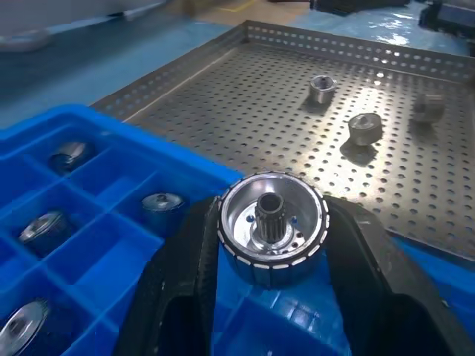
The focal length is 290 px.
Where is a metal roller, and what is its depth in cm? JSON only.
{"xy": [273, 226], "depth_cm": 9.0}
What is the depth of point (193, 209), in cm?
9.4
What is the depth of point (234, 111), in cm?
37.8
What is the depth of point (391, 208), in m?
0.252
